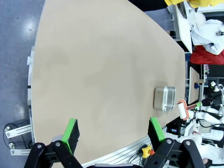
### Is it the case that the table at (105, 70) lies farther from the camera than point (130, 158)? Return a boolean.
false

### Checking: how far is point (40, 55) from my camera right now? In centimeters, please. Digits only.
24.6

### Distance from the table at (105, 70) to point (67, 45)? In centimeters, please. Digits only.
13.7

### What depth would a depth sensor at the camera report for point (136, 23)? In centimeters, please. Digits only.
48.3

